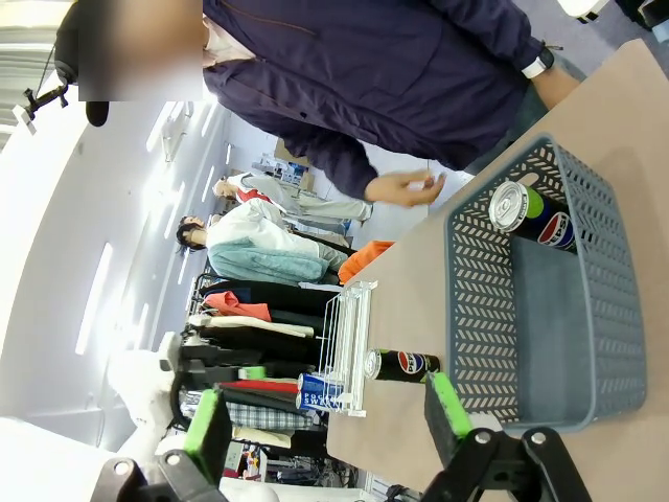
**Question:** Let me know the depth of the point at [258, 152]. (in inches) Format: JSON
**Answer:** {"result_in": 204.6}

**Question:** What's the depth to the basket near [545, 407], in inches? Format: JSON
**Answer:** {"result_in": 16.3}

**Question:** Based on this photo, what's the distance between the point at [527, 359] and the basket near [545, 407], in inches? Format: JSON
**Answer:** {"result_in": 3.0}

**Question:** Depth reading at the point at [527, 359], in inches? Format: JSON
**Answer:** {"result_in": 18.4}

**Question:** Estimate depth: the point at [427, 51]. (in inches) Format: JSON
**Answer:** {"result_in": 21.0}

